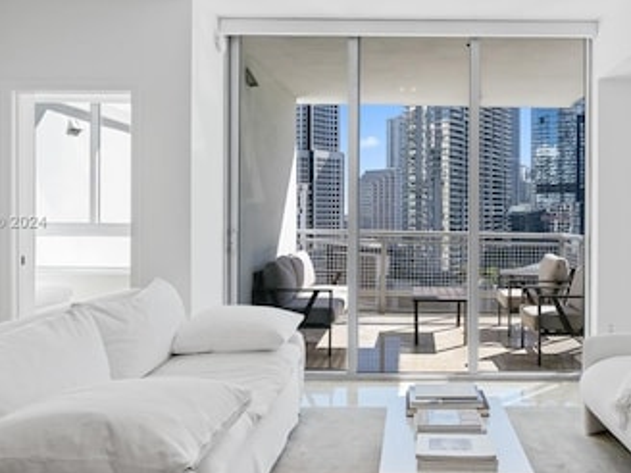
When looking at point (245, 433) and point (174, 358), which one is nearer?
point (245, 433)

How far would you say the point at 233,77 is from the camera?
17.4ft

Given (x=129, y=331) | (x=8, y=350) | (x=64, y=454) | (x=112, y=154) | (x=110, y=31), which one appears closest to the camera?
(x=64, y=454)

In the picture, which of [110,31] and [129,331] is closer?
[129,331]

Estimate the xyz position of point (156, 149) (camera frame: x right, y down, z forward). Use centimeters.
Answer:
(-100, -57, 460)

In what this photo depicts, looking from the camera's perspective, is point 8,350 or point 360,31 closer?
point 8,350

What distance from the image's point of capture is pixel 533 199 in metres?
5.11

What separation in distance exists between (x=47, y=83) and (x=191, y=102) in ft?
3.09

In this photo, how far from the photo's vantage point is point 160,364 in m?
3.56

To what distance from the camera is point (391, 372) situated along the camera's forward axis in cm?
523

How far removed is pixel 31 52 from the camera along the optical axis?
4.73 meters

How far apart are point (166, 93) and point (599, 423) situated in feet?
11.0

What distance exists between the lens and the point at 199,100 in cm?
474

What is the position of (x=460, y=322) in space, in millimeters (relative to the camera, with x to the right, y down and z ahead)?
(1128, 660, 5194)

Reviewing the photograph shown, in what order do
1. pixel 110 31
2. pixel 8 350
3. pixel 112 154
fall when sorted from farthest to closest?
pixel 112 154 → pixel 110 31 → pixel 8 350

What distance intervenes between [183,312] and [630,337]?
8.36ft

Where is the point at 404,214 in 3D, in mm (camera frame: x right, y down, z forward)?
(698, -172, 5225)

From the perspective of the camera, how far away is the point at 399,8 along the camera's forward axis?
462cm

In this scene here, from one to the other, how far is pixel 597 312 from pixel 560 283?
35cm

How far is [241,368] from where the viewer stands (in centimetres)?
340

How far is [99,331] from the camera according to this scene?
305 centimetres

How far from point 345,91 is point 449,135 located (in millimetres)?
861

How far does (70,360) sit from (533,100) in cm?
385
